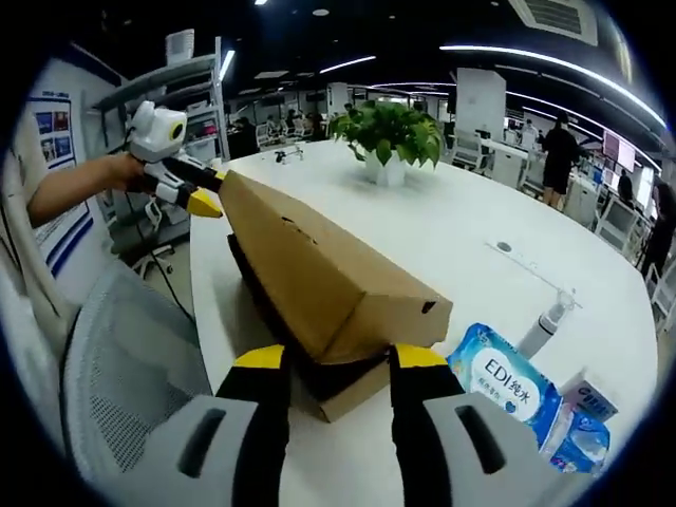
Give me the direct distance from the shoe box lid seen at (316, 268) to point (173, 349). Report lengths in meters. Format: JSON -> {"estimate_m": 0.290}
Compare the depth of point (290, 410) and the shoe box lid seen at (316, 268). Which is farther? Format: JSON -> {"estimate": "point (290, 410)"}
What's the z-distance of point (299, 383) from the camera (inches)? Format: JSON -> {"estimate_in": 8.5}
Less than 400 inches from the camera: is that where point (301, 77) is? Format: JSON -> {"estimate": true}
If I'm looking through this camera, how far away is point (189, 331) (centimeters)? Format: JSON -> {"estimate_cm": 27.9}
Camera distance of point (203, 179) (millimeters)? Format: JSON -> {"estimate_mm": 282}
